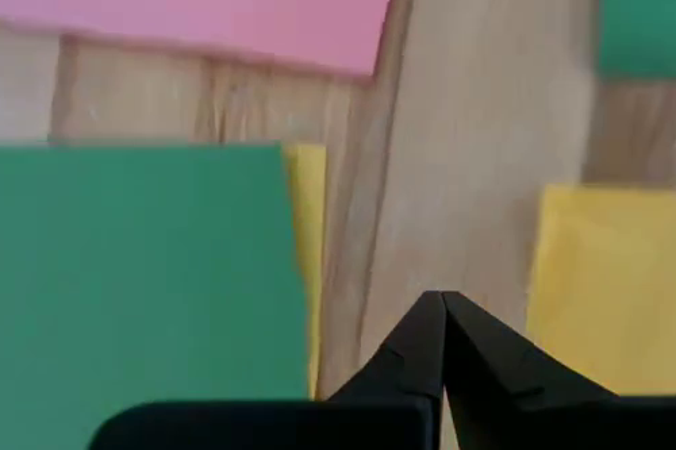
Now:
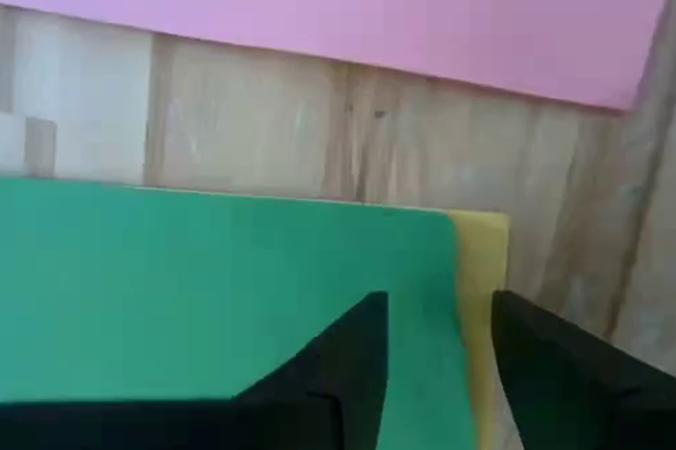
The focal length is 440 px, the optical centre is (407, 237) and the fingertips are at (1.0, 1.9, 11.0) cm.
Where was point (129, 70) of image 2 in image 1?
[36, 63]
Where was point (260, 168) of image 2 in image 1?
[145, 126]
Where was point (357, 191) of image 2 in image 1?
[219, 139]
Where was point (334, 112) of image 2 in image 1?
[202, 89]
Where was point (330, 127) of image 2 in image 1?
[199, 98]
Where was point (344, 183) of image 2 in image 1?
[209, 134]
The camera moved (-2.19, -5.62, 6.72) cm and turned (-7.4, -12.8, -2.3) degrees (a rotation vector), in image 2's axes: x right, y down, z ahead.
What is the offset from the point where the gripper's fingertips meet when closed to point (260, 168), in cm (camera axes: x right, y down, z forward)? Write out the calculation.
Match in image 1: (145, 126)
Lens distortion: small
Without the rotation = (145, 126) rotated by (7.4, 12.8, 2.3) degrees = (262, 69)
Parallax in y = 69 - 168 = -99 px
Pixels from centre = 69 - 237 = -168 px
Depth = (focal length * move down - pixels from centre * move ahead) / parallax = (440 * (-5.62) - (-168) * 6.72) / (-99) = (-2472.8 - (-1128.96)) / (-99) = -1343.84 / (-99) = 13.6 cm
Right of the camera = (x - centre x) * depth / focal length = (260 - 407) * 13.6 / 440 = -4.5 cm
Down from the camera = (y - centre y) * depth / focal length = (168 - 237) * 13.6 / 440 = -2.1 cm
From the fingertips = (right, down, depth) - fingertips = (-4.5, -2.1, 13.6) - (1.0, 1.9, 11.0) = (-5.5, -4.0, 2.6) cm
If I closed now, would that point be between the fingertips? no
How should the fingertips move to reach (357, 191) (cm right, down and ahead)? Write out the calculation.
Match in image 1: (219, 139)
Lens distortion: small
Without the rotation = (219, 139) rotated by (7.4, 12.8, 2.3) degrees = (327, 80)
Parallax in y = 80 - 191 = -111 px
Pixels from centre = 80 - 237 = -157 px
Depth = (focal length * move down - pixels from centre * move ahead) / parallax = (440 * (-5.62) - (-157) * 6.72) / (-111) = (-2472.8 - (-1055.04)) / (-111) = -1417.76 / (-111) = 12.8 cm
Right of the camera = (x - centre x) * depth / focal length = (357 - 407) * 12.8 / 440 = -1.5 cm
Down from the camera = (y - centre y) * depth / focal length = (191 - 237) * 12.8 / 440 = -1.3 cm
From the fingertips = (right, down, depth) - fingertips = (-1.5, -1.3, 12.8) - (1.0, 1.9, 11.0) = (-2.5, -3.2, 1.8) cm
If I closed now, would that point be between the fingertips? no
